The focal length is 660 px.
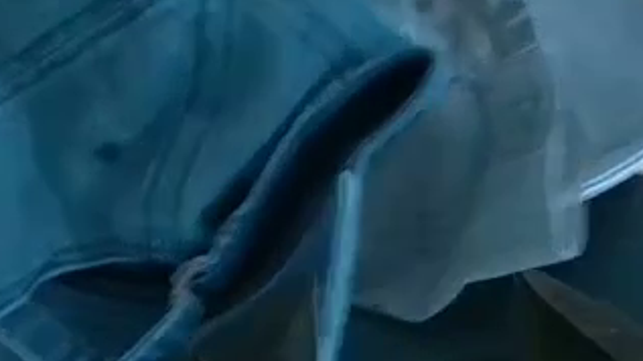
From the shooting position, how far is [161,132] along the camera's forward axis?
0.224 meters

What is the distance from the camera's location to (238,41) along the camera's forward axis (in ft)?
0.684

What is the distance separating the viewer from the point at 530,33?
0.269 meters

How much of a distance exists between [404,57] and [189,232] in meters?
0.089

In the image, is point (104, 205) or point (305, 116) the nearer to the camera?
point (305, 116)

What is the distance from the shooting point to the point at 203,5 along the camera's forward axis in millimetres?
207

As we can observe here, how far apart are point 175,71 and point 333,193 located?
66mm

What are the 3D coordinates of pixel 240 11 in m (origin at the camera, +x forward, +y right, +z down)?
(0.206, -0.025, -0.053)

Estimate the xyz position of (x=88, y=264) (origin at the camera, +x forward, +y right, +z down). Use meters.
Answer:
(0.239, -0.083, 0.030)

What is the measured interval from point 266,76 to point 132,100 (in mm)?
48

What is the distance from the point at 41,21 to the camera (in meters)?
0.218

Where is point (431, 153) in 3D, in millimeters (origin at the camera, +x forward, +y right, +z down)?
(260, 44, -11)

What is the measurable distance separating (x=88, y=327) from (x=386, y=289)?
106mm

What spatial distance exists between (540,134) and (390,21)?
0.067 meters

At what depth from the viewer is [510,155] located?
8.88 inches

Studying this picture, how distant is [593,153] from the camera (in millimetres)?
224

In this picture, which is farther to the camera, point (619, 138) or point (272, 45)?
point (619, 138)

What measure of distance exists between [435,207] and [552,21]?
0.354ft

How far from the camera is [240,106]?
0.212m

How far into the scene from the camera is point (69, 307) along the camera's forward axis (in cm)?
23.8
